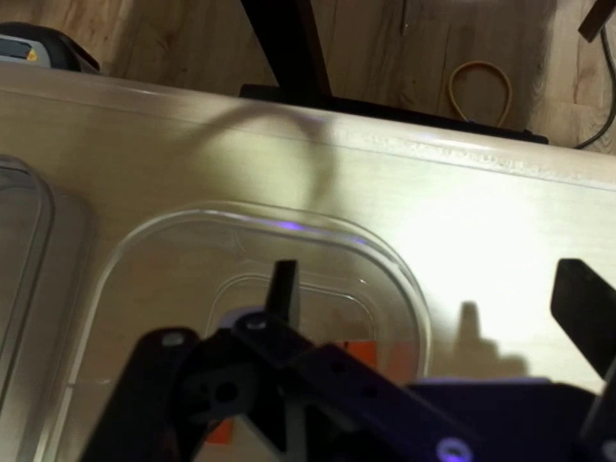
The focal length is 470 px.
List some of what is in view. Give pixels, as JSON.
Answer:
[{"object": "long clear plastic container", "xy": [42, 221]}]

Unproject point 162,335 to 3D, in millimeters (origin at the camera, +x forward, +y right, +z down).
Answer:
(111, -33, 24)

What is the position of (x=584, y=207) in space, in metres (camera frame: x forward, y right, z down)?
(0.244, 0.149, -0.013)

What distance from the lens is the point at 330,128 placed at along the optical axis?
27.6 centimetres

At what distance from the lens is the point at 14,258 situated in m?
0.29

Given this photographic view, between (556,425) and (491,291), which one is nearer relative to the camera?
(556,425)

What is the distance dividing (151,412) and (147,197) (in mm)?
219

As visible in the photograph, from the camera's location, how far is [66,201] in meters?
0.29

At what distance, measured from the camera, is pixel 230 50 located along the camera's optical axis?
3.814ft

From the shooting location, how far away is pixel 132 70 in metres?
1.19

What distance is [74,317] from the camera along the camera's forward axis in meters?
0.28

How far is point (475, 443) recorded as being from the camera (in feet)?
0.22

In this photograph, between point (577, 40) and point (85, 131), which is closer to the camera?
point (85, 131)

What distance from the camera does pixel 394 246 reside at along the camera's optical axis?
256mm

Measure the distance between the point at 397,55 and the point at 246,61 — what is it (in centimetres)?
36.3

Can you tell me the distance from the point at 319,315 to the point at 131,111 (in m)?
0.17

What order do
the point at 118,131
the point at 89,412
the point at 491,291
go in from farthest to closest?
1. the point at 118,131
2. the point at 89,412
3. the point at 491,291

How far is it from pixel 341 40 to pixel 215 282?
3.275 ft
